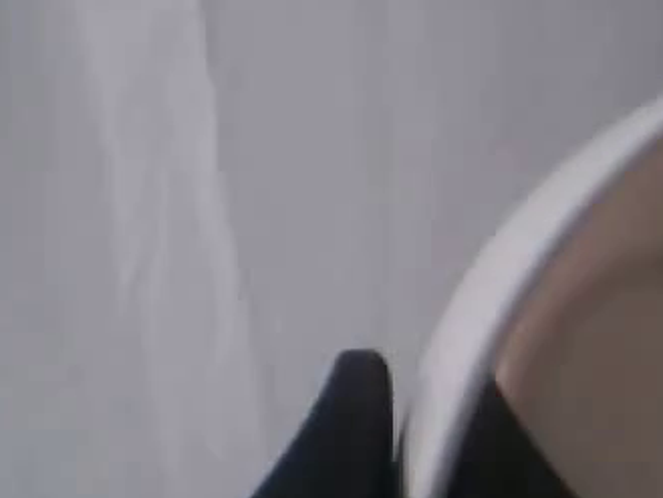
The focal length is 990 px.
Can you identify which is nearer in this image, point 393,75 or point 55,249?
point 393,75

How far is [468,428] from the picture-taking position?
0.316 feet

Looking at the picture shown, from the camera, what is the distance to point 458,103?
46.1 centimetres

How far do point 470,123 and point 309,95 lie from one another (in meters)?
0.078

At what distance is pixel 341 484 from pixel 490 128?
0.391 meters

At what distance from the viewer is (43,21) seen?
45.9 centimetres

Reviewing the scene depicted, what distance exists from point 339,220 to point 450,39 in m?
0.103

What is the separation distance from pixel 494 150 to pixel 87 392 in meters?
0.236

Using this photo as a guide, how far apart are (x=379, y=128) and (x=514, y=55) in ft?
0.236

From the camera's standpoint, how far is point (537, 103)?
0.459 metres

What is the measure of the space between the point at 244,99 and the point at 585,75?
0.161 meters

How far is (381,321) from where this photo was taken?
498 mm

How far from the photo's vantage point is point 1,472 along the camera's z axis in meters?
0.531

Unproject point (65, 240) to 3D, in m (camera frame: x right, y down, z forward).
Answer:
(-0.128, -0.005, 0.491)

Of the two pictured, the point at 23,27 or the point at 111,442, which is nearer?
the point at 23,27

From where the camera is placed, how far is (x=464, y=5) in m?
0.446

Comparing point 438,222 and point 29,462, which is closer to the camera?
point 438,222

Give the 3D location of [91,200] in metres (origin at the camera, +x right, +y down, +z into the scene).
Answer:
(-0.114, -0.024, 0.485)

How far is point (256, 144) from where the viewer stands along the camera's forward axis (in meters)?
0.472

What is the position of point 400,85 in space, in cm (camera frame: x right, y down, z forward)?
(3.2, -7.7, 46.0)

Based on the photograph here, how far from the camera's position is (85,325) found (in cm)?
50.5
